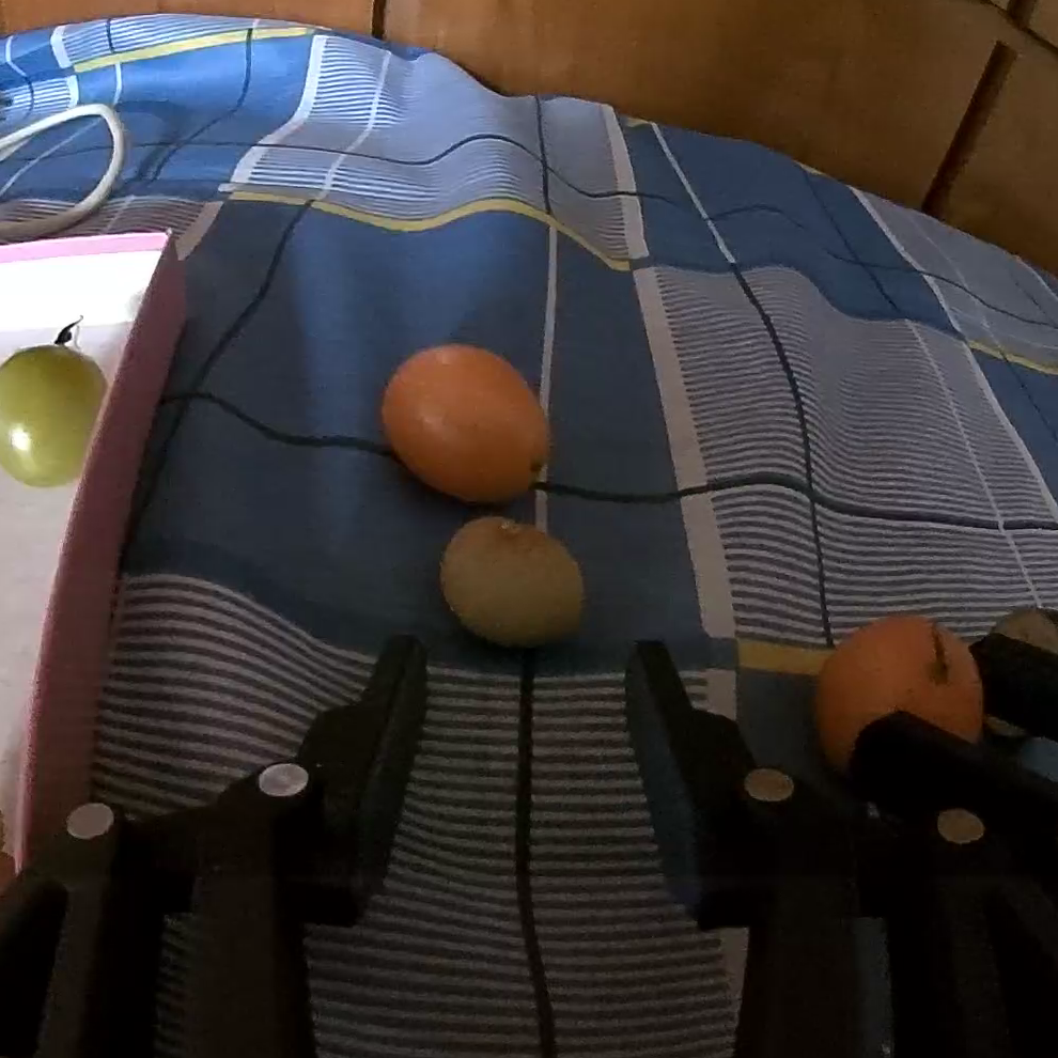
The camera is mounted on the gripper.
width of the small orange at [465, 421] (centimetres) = 4.0
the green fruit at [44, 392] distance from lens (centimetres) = 11.5
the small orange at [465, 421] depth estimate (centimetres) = 14.1
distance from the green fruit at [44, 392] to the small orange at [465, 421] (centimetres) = 9.6
